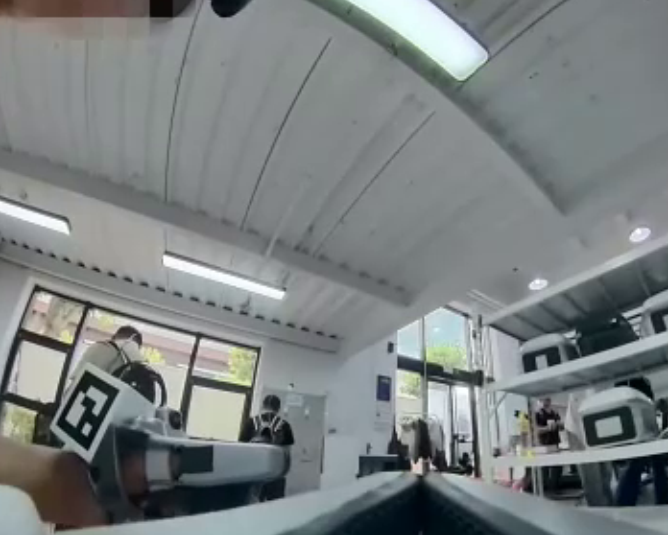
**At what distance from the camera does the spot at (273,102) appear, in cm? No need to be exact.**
191 cm.

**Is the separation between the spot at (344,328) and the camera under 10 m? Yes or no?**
Yes.

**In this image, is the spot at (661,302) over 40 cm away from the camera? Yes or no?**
Yes.

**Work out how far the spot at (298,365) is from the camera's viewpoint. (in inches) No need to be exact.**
178 in.

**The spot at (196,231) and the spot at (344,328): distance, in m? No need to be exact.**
2.65 m.

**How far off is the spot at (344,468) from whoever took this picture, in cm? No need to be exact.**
348 cm.

